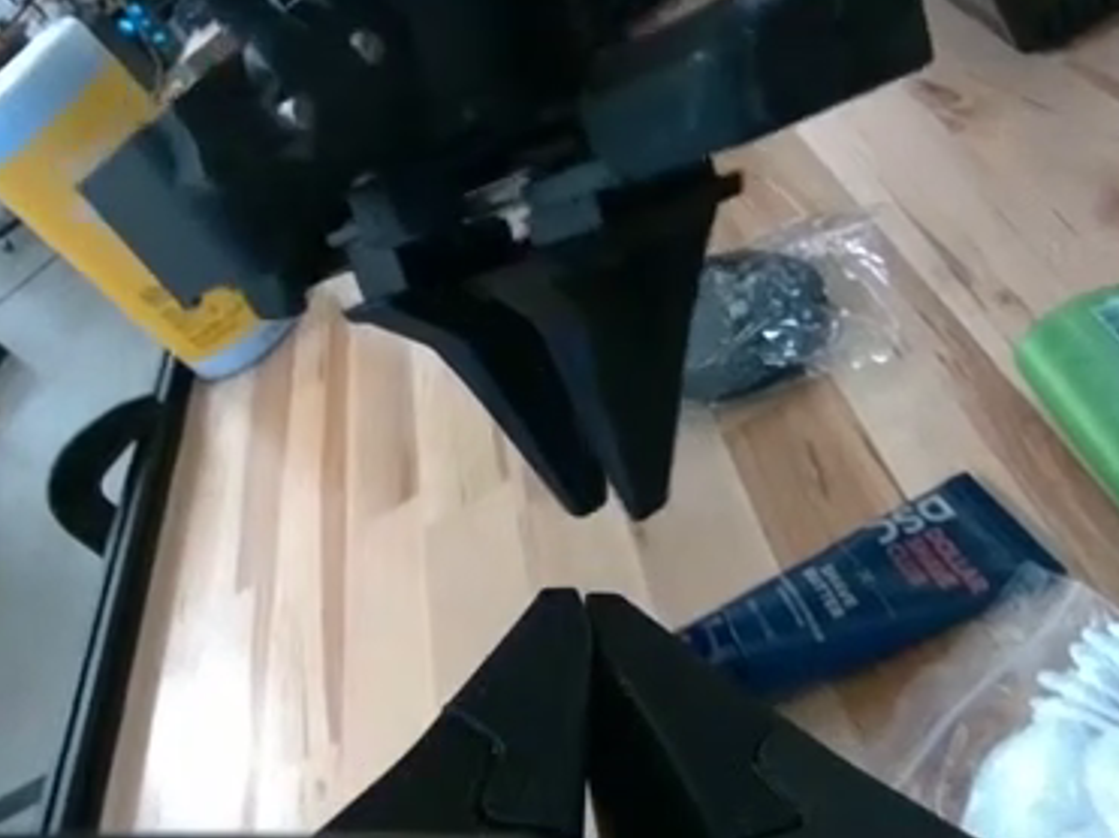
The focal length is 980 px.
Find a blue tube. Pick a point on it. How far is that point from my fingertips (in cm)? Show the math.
Where the fingertips would meet: pixel (586, 656), depth ≈ 11.0 cm
Blue tube: pixel (906, 580), depth ≈ 26.6 cm
Forward = object depth − fingertip depth = 26.6 − 11.0 = 15.6 cm
Right of the fingertips ≈ 10.2 cm
Down from the fingertips ≈ 0.7 cm
Total distance = √(forward² + right² + down²) = √(15.6² + 10.2² + 0.7²) = 18.7 cm
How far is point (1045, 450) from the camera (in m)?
0.279
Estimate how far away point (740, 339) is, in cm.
36.6
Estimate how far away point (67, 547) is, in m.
2.940
